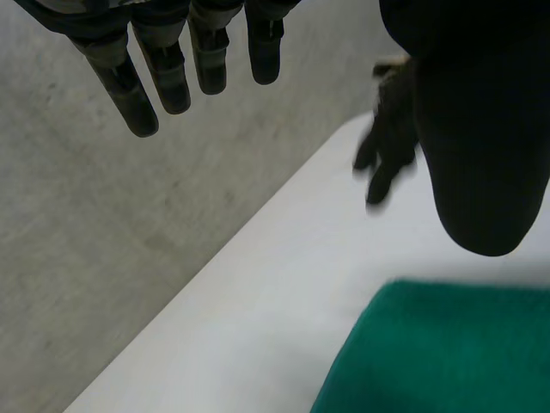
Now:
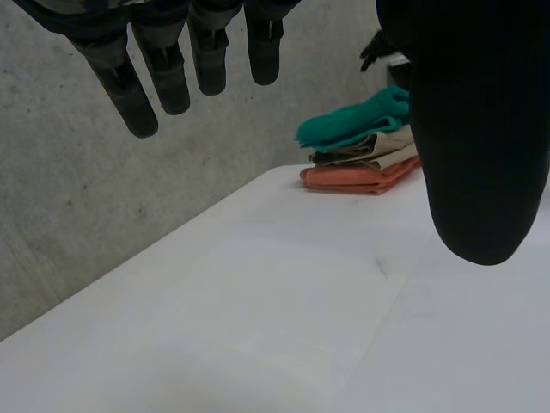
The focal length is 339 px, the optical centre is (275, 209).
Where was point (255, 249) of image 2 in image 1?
[346, 206]
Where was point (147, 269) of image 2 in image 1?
[247, 247]
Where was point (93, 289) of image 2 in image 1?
[205, 273]
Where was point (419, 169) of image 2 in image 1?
hidden
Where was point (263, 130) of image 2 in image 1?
[326, 87]
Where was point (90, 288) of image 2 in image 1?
[203, 272]
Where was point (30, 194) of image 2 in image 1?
[135, 200]
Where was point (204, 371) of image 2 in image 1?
[323, 328]
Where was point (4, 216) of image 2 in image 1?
[121, 222]
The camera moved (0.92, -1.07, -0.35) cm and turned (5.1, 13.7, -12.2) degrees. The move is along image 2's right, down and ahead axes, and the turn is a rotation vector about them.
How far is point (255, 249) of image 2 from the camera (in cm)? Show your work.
Match in image 1: (346, 206)
Lens distortion: small
Without the rotation = (346, 206) rotated by (-5.1, -13.7, 12.2) degrees = (260, 242)
Parallax in y = 242 - 249 = -7 px, too small to triangulate
Depth: about 55.8 cm
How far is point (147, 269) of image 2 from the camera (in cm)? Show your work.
Match in image 1: (247, 247)
Lens distortion: small
Without the rotation = (247, 247) rotated by (-5.1, -13.7, 12.2) degrees = (150, 264)
Parallax in y = 264 - 269 = -5 px, too small to triangulate
Depth: about 61.5 cm
